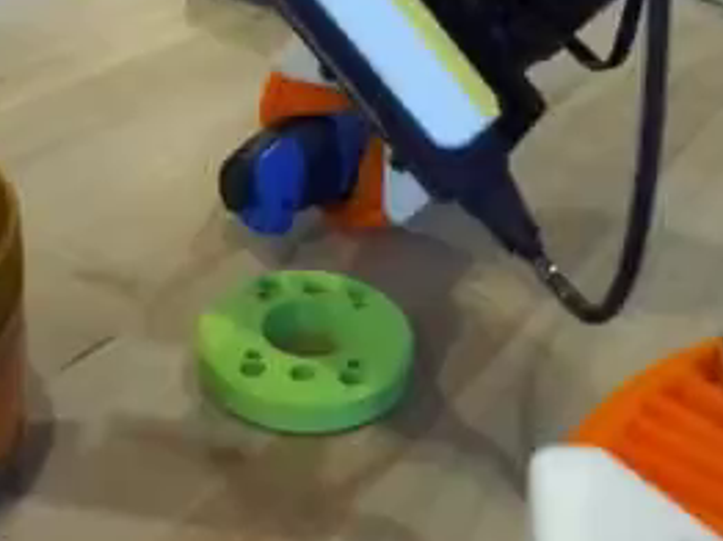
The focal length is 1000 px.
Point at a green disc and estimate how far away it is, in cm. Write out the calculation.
Location: (304, 338)
Opposite edges: (197, 351), (412, 351)
Size in pixels = 412 - 197 = 215 px
Real size ~ 8.5 cm
Depth = focal length * real size / size in pixels = 1000 * 8.5 / 215 = 39.5 cm
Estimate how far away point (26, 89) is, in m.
0.577
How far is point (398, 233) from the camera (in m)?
0.518
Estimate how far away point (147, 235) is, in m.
0.482
